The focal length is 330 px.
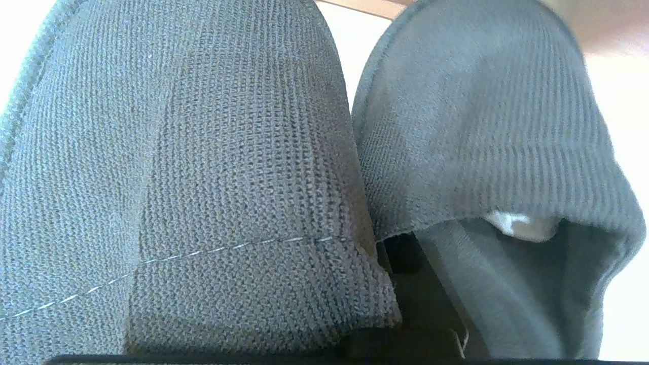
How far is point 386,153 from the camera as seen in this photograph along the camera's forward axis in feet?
0.357

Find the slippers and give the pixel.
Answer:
(202, 177)
